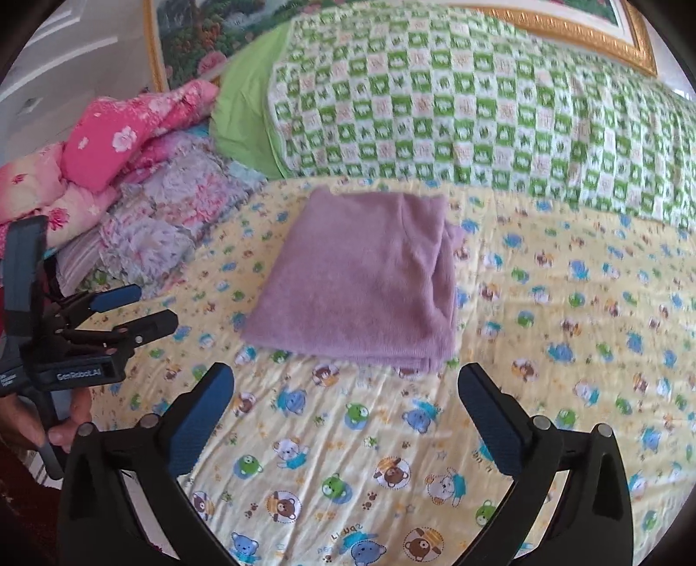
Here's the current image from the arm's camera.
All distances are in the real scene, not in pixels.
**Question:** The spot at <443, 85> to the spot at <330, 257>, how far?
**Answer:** 38.9cm

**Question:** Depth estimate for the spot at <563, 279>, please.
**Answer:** 28.6cm

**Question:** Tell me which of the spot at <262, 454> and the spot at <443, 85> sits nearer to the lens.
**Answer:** the spot at <262, 454>

